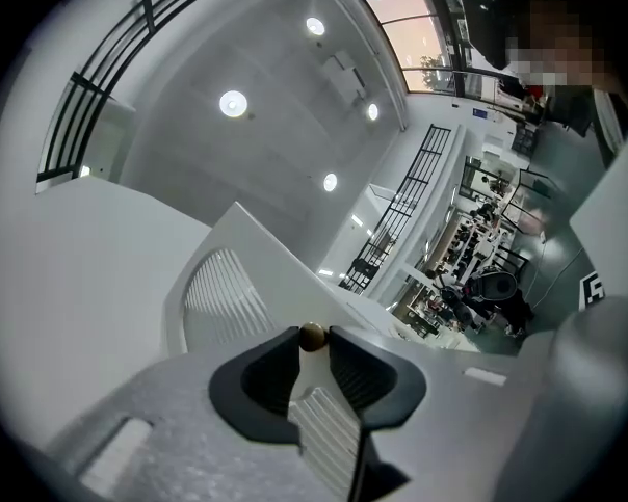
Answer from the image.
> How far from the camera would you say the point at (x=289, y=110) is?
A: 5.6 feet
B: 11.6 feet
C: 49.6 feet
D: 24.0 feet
B
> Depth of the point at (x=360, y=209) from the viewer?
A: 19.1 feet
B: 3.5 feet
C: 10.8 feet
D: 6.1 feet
A
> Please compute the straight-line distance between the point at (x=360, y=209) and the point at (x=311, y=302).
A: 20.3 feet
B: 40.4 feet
A
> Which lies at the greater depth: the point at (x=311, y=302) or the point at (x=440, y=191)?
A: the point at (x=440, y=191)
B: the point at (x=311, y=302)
A
